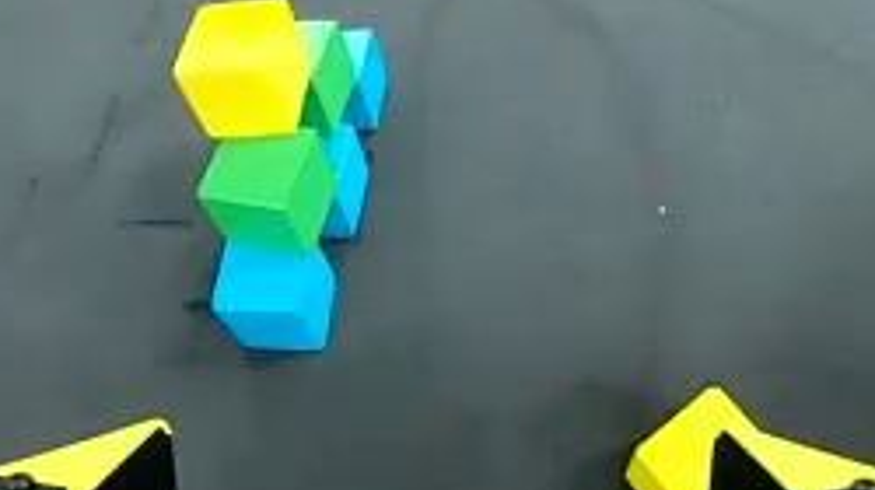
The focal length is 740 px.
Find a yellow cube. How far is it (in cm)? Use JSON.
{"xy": [246, 64], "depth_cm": 20.3}
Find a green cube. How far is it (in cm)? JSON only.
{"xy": [271, 187], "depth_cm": 21.3}
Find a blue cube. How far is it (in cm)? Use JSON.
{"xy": [278, 292], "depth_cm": 22.4}
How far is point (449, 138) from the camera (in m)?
0.292
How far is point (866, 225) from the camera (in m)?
0.240
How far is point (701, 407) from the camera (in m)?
0.186
